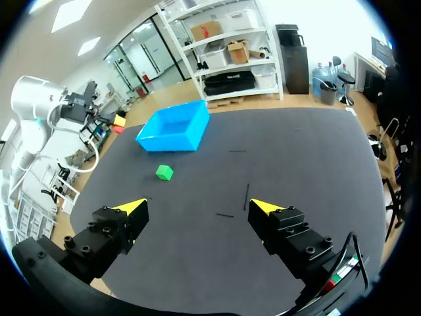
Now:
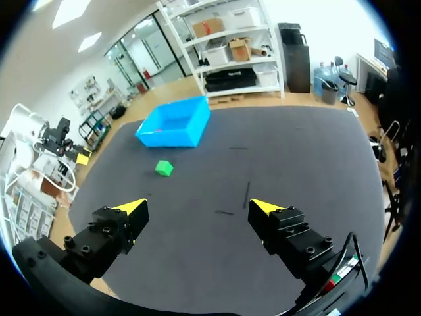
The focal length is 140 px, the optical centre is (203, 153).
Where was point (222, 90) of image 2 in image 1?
[221, 93]
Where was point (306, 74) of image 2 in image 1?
[305, 75]
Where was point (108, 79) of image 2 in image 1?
[108, 83]
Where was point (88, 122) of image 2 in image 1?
[88, 127]
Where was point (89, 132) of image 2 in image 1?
[89, 137]
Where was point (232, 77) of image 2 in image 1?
[231, 80]
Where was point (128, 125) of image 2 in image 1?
[128, 130]
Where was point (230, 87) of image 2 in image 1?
[229, 90]
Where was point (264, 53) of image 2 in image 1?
[262, 55]
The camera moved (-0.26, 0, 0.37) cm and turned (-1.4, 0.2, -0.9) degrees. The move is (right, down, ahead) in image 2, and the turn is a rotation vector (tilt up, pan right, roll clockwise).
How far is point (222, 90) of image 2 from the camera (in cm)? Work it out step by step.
Same point in image 1: (221, 93)
Lens distortion: too large to triangulate
Depth by eye ≈ 176.4 cm
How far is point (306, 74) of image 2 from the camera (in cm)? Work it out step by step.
Same point in image 1: (305, 75)
Lens distortion: too large to triangulate
Depth by eye ≈ 117.6 cm
